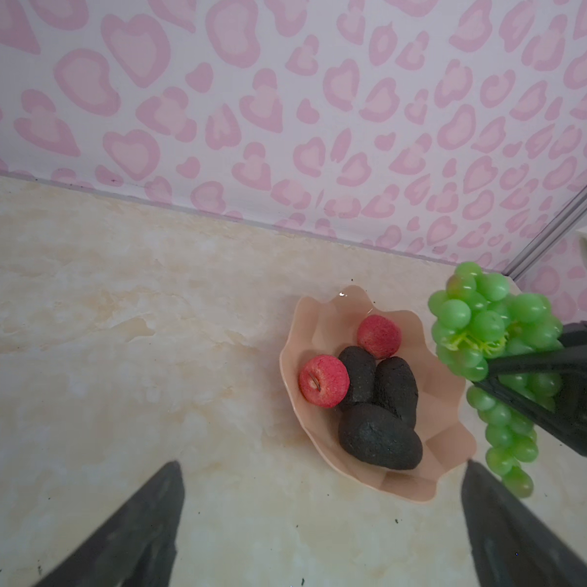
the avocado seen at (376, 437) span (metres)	0.090
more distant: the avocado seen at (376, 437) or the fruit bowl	fruit bowl
